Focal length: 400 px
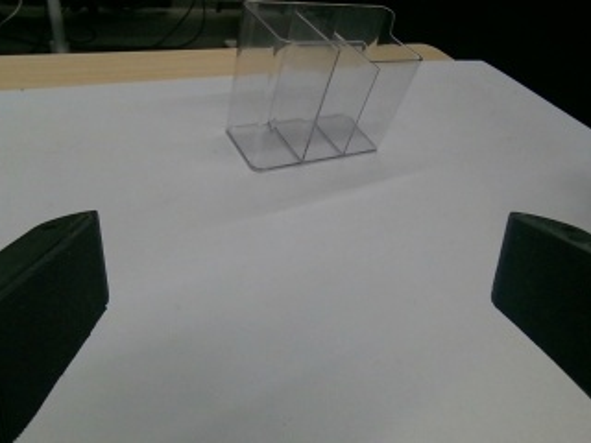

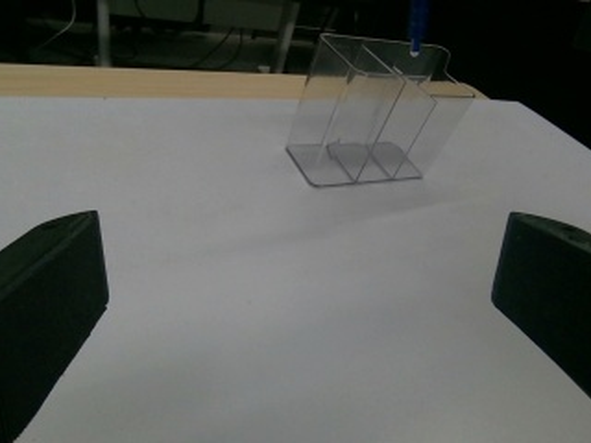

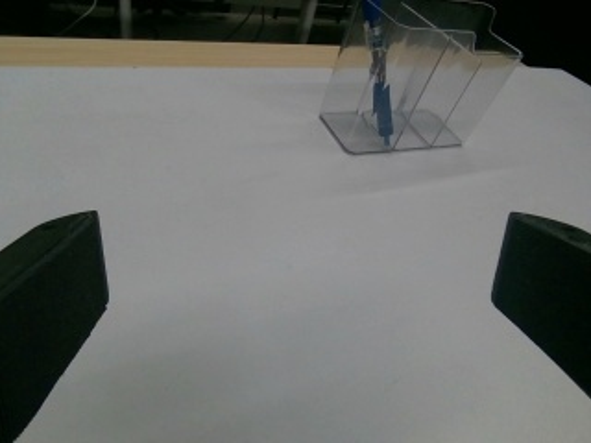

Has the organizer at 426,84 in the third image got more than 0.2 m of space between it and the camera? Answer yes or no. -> Yes
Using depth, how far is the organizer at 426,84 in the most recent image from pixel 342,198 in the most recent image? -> About 0.106 m
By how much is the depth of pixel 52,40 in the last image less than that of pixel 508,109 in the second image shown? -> 0.227 m
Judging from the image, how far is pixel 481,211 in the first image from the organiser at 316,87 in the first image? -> About 0.173 m
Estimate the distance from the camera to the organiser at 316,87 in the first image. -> About 0.275 m
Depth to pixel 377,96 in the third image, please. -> About 0.290 m
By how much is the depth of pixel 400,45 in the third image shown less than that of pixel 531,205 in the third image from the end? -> 0.099 m
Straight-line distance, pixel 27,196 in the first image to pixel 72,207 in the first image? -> About 0.029 m
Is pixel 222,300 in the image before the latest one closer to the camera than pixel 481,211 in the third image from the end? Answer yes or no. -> Yes
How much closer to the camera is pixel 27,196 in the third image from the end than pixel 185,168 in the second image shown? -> 0.067 m
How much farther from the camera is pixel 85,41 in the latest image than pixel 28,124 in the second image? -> 0.100 m
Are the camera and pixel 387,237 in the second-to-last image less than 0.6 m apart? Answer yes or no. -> Yes
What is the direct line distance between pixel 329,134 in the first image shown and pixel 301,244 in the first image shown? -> About 0.101 m
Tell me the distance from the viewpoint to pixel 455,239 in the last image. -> About 0.282 m
